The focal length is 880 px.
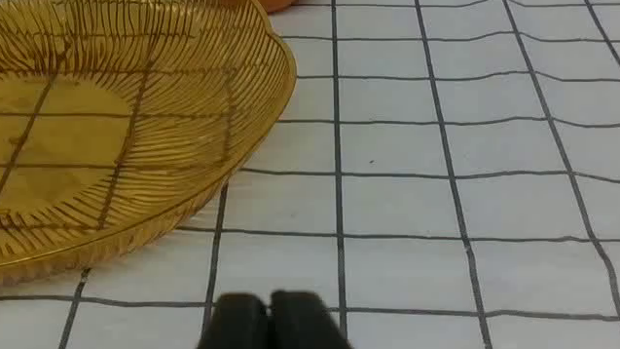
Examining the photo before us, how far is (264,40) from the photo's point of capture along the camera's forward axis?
0.404m

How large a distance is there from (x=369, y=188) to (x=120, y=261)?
0.356 ft

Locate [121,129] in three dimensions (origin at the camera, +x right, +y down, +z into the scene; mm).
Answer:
(-87, -21, 403)

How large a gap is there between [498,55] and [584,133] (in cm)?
7.4

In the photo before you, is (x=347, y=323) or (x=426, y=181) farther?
(x=426, y=181)

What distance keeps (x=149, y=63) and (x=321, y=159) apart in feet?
0.375

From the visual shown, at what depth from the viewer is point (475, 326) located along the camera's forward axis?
0.317m

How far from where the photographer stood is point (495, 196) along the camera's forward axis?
14.64 inches

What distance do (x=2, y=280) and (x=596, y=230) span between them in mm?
225

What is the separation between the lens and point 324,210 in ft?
1.189

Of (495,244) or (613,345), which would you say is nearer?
(613,345)

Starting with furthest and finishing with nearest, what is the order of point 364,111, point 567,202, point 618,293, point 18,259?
point 364,111 > point 567,202 > point 618,293 > point 18,259

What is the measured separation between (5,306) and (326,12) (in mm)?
261

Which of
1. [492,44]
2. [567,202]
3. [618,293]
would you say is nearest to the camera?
[618,293]

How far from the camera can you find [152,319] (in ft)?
1.026

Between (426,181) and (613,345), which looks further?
(426,181)

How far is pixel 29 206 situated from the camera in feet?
1.181

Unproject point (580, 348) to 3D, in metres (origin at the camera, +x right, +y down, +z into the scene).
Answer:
(0.091, 0.058, 0.310)

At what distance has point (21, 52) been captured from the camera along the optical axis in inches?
17.71

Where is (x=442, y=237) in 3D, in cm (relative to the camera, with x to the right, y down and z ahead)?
(5.1, 2.4, 35.1)

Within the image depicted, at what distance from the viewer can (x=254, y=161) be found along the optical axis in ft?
1.270

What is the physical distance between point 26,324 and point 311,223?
116 millimetres

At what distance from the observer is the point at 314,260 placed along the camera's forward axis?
339 mm
